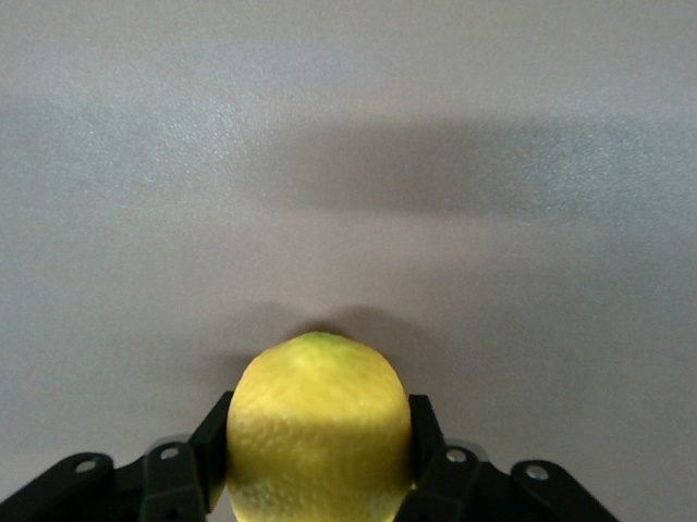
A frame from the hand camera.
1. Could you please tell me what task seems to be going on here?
The gripper seems to be grasping a lemon above or on a plain grey surface.
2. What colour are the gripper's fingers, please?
Black
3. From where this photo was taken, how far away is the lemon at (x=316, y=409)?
12.0 centimeters
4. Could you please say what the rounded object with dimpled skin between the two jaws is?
It is a lemon.
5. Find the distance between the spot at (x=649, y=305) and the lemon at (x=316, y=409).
13.6 centimeters
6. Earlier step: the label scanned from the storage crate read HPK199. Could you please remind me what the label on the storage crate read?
HPK199
